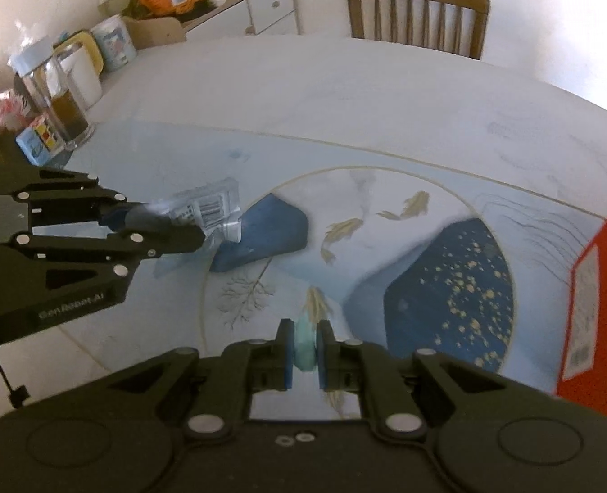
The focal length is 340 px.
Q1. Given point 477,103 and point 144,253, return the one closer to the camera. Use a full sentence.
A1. Of point 477,103 and point 144,253, the lower depth value goes to point 144,253.

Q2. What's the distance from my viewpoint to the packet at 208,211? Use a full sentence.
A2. The estimated depth of the packet at 208,211 from the camera is 0.198 meters.

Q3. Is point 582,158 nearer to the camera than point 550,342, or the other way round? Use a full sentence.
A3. Weighing point 550,342 against point 582,158 for camera distance, the nearer is point 550,342.

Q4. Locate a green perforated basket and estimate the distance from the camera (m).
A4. I can't find the green perforated basket in this picture.

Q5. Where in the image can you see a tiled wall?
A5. There isn't a tiled wall in this view.

